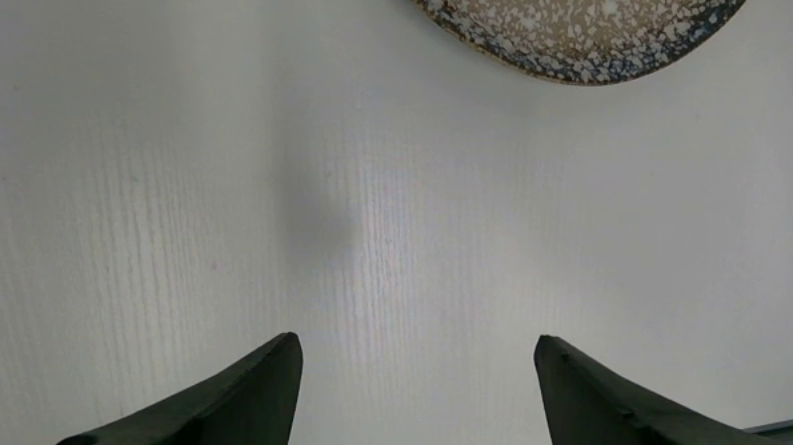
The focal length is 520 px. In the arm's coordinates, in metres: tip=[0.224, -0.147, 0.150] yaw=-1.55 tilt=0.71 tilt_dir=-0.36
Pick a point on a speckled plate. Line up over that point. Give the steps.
Speckled plate: pixel (569, 20)
Going straight down, the gripper lands at: (345, 263)
Gap right in the image ≈ 0.122 m
Gap up in the image ≈ 0.129 m
Image right, in the arm's axes = (cos(yaw), sin(yaw)) = (cos(-1.55), sin(-1.55)) = (0.021, -1.000)
Image up, in the arm's axes = (-sin(yaw), cos(yaw)) = (1.000, 0.021)
Move = gap right × image right + gap up × image up = 0.122 × (0.021, -1.000) + 0.129 × (1.000, 0.021) = (0.132, -0.119) m
Target = tip + move = (0.224, -0.147) + (0.132, -0.119) = (0.356, -0.266) m
Length of the move = √(0.132² + (-0.119)²) = 0.178 m
Lined up before moving (within 0.02 m)? 0.178 ≥ 0.02, so no
